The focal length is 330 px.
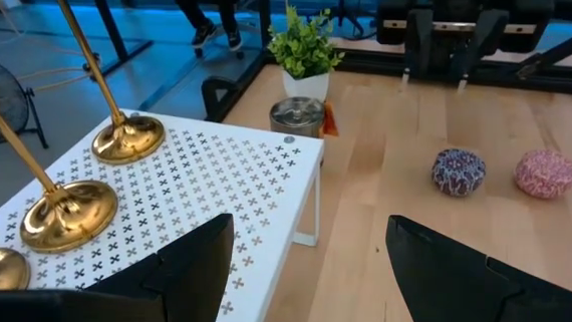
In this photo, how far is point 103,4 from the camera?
2.726 m

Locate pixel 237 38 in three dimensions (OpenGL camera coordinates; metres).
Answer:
(-0.404, 1.012, -2.713)

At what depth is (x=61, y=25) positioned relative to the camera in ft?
12.408

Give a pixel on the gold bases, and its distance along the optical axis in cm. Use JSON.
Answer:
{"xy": [66, 211], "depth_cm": 22.8}

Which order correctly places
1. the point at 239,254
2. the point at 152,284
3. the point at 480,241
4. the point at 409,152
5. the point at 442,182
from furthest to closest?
the point at 409,152, the point at 442,182, the point at 480,241, the point at 239,254, the point at 152,284

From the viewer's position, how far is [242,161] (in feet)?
0.940

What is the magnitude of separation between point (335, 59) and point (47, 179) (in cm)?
46.5

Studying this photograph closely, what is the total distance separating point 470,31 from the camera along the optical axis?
42.2 cm

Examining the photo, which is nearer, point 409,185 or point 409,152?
point 409,185

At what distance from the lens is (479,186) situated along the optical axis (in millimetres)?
461

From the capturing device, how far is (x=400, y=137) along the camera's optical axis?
0.550 m

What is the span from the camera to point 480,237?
1.308 ft

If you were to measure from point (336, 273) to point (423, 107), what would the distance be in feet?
1.272

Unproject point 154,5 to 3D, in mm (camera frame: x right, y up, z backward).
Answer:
(-1561, 1836, -3843)

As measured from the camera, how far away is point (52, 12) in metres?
4.108

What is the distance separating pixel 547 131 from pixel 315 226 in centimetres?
44.9

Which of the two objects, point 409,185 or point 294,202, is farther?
point 409,185

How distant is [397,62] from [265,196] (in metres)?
0.588
